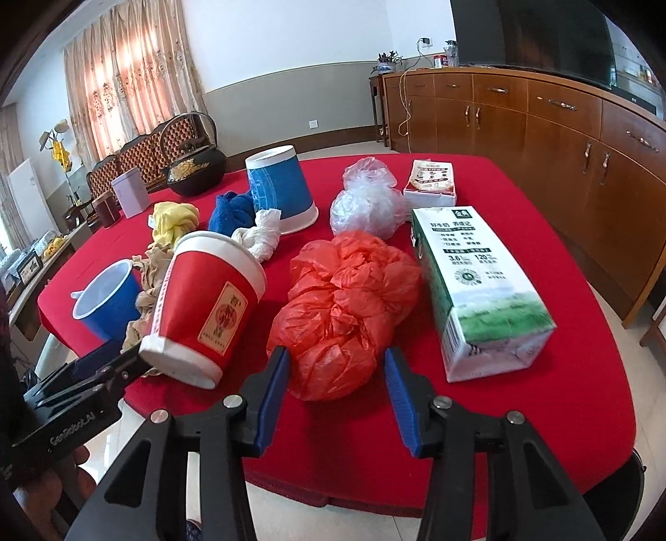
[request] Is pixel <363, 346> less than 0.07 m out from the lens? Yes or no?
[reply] no
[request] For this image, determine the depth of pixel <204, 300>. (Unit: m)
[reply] about 0.133 m
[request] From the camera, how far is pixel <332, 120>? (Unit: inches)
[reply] about 89.5 in
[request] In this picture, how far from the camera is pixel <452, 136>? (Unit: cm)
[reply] about 125.3 cm
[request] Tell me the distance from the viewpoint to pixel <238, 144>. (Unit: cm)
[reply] about 222.7 cm
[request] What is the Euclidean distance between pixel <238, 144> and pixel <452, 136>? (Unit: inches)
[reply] about 81.3 in
